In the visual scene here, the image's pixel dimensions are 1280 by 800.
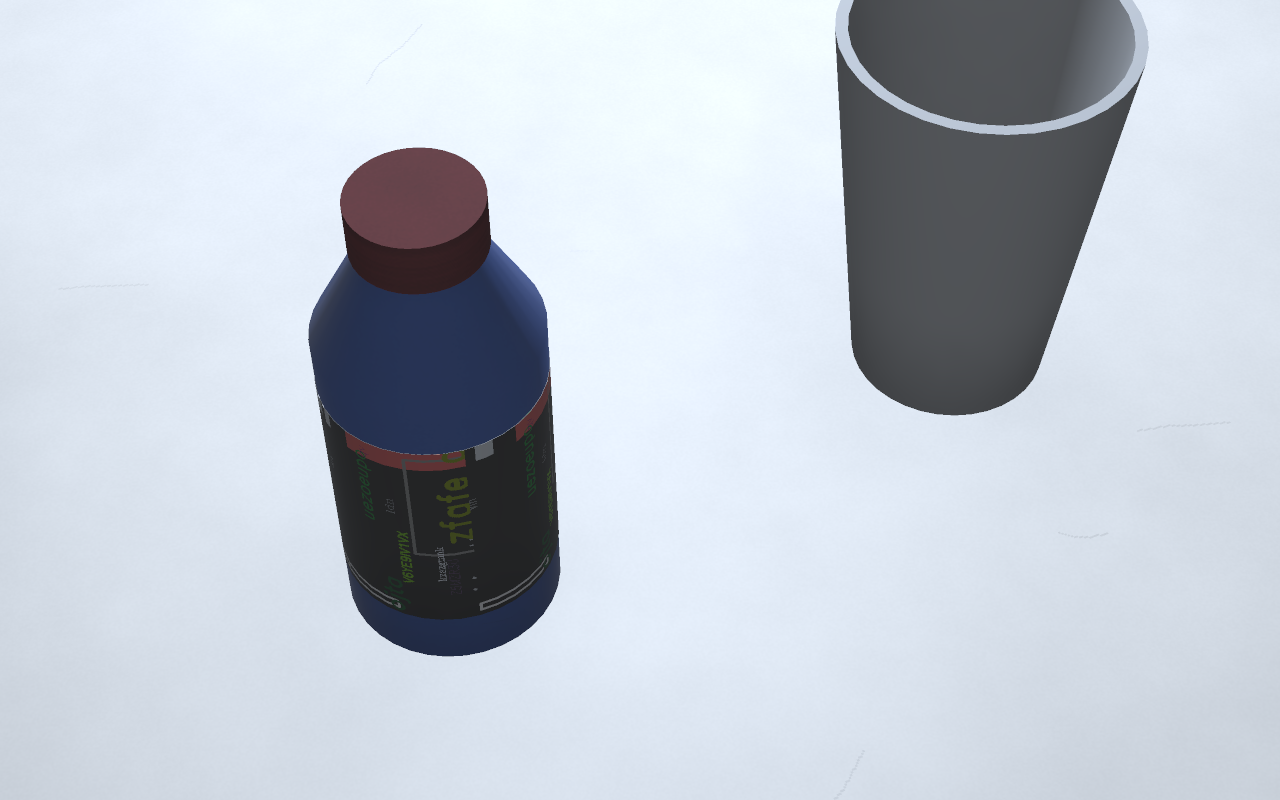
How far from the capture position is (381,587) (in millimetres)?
517

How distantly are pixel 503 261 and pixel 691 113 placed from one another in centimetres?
20.0

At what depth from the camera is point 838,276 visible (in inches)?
24.16

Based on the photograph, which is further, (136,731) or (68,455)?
(68,455)

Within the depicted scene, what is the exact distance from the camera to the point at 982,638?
53.3cm

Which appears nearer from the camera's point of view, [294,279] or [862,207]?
[862,207]

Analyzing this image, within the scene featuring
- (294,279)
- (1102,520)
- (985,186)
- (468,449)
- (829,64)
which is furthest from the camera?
(829,64)

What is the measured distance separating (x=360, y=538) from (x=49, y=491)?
0.103 meters

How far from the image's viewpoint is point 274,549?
0.552 m

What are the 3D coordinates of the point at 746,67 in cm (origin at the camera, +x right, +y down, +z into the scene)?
(3.2, -10.0, 67.3)

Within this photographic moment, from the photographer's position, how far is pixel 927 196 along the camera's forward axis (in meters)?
0.515

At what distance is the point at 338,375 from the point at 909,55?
176 millimetres

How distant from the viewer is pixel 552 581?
0.537m

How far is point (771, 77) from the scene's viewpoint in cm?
66.9

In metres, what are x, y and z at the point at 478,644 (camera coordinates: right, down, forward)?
(-0.038, 0.058, 0.528)

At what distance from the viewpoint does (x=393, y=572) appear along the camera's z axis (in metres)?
0.509

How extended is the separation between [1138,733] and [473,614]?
0.156 meters
